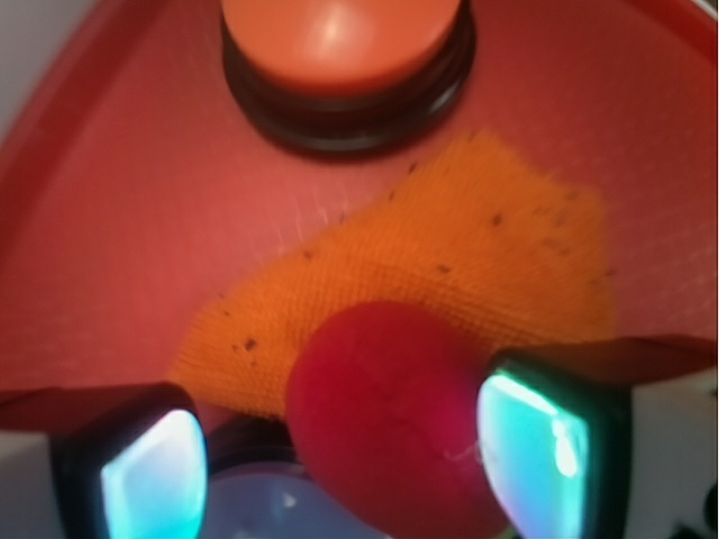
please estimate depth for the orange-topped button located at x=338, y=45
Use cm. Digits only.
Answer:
9.7
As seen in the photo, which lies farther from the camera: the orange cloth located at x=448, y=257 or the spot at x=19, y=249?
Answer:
spot at x=19, y=249
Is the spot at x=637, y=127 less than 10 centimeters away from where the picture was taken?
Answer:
nope
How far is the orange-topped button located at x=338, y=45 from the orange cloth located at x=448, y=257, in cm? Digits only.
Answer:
6.4
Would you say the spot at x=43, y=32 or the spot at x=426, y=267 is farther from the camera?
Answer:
spot at x=43, y=32
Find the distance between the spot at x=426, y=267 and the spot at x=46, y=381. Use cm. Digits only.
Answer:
14.1
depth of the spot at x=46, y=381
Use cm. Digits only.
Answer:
12.8
